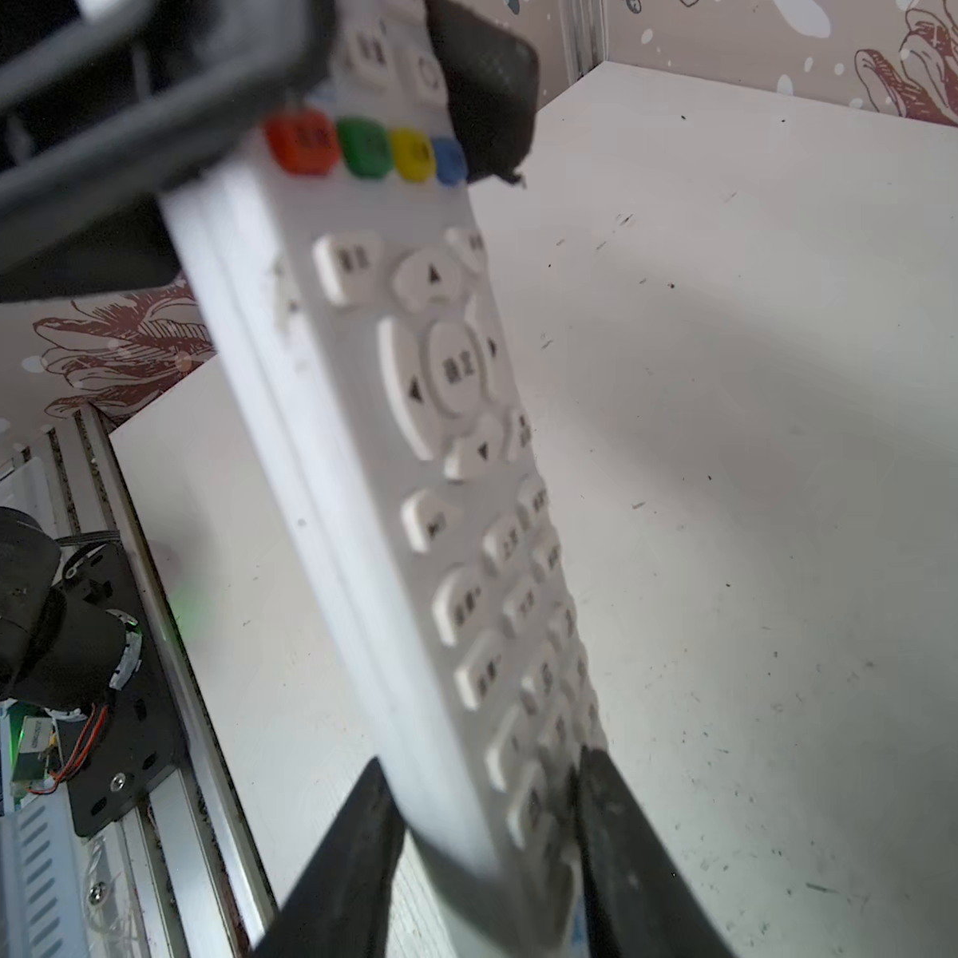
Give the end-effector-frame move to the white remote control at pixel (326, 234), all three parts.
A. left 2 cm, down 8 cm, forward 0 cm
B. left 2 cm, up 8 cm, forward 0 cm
B
